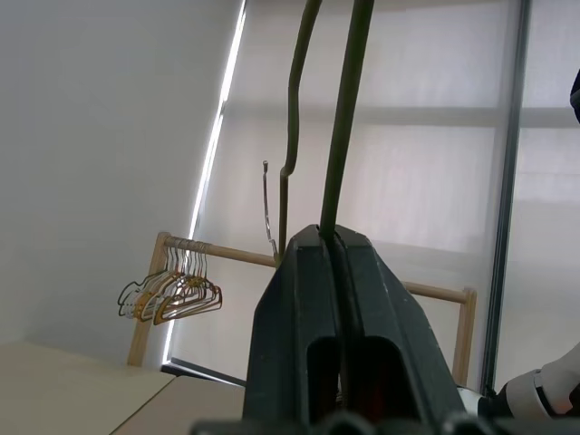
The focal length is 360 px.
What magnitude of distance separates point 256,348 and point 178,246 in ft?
2.943

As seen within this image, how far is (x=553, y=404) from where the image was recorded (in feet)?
1.159

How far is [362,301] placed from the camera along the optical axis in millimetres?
64

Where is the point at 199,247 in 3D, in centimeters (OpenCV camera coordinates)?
(-23.1, 7.5, 91.7)

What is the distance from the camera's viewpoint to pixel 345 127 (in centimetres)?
7.6

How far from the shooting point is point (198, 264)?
94.1cm

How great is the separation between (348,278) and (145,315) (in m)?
0.811

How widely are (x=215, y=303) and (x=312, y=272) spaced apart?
94.2 centimetres

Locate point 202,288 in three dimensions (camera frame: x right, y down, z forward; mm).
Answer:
(-230, 185, 941)

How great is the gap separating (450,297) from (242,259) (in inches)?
19.45

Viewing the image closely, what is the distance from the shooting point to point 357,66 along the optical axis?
6.8 cm

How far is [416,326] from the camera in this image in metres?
0.065

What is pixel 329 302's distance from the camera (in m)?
0.065

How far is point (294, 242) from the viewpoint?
0.270ft

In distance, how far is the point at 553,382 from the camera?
35.8 cm

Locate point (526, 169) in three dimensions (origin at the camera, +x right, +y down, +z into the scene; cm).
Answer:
(85.5, -18.0, 127.8)
